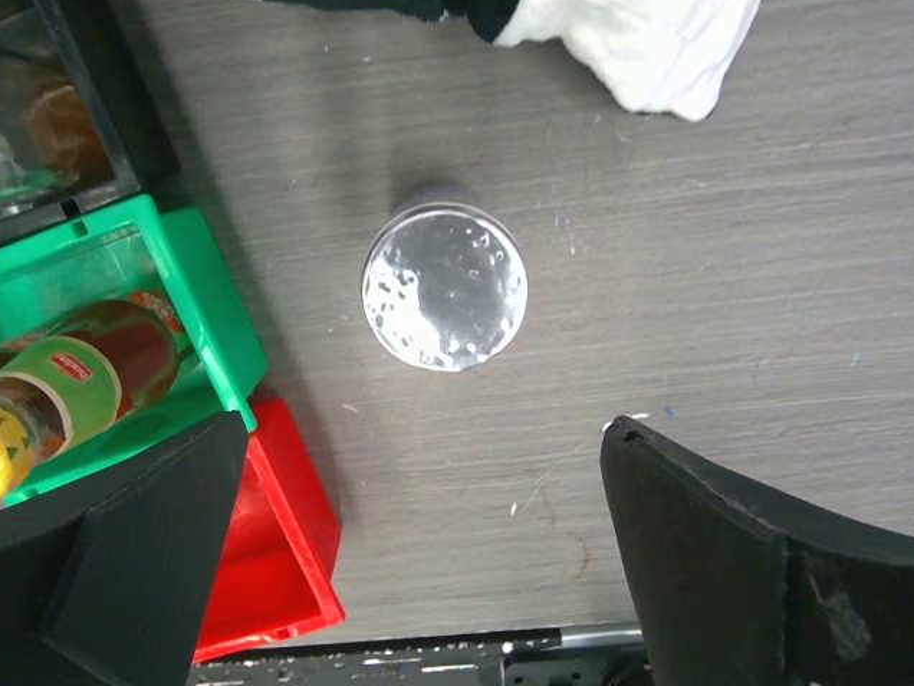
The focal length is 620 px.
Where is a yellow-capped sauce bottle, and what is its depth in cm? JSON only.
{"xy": [95, 370], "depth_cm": 23.0}
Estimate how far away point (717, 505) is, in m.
0.089
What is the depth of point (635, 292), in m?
0.360
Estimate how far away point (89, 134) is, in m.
0.268
